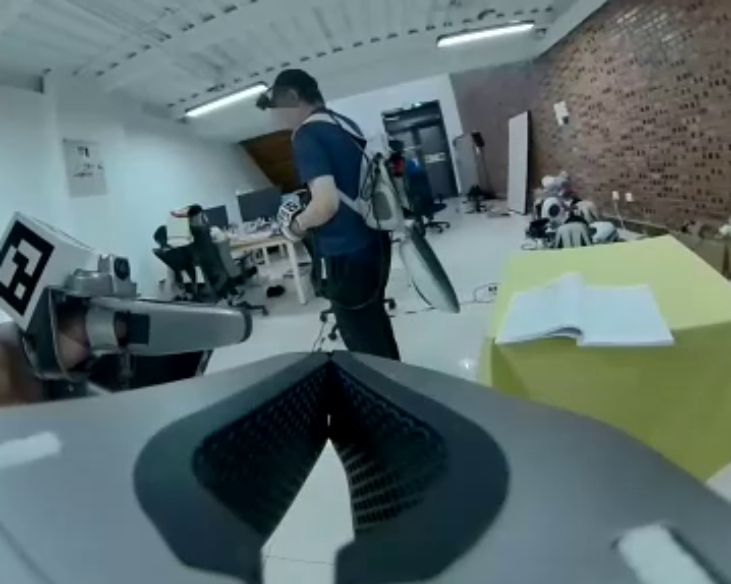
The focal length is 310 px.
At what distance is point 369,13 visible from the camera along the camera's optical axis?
7.759ft

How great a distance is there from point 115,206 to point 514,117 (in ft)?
20.89

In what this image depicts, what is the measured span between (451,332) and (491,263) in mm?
1384

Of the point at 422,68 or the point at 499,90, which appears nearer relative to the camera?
the point at 422,68

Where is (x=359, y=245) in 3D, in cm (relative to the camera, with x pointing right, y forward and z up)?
(-2.2, 118.3, 17.9)

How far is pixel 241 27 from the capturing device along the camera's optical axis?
1884 mm

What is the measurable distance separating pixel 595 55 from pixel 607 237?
2.05 metres

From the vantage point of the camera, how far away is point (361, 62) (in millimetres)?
3300

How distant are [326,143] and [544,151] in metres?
4.82

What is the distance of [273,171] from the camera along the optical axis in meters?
4.66

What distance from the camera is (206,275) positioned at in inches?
102.64

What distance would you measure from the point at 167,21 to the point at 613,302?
3388 mm

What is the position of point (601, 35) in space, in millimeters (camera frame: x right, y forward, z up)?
(2662, 2118, 2489)

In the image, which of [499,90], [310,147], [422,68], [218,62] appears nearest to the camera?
[310,147]

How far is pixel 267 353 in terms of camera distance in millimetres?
2355

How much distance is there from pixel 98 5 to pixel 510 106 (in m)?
6.34

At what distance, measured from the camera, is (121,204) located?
2.66 m

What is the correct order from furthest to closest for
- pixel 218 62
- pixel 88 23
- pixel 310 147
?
1. pixel 218 62
2. pixel 88 23
3. pixel 310 147

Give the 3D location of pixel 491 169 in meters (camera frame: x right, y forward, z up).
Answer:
(2.601, 5.662, 2.336)

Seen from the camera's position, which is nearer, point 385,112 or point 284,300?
point 284,300

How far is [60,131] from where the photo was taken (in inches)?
71.10

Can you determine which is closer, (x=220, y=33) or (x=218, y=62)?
(x=220, y=33)

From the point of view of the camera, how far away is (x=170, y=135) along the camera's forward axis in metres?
3.47
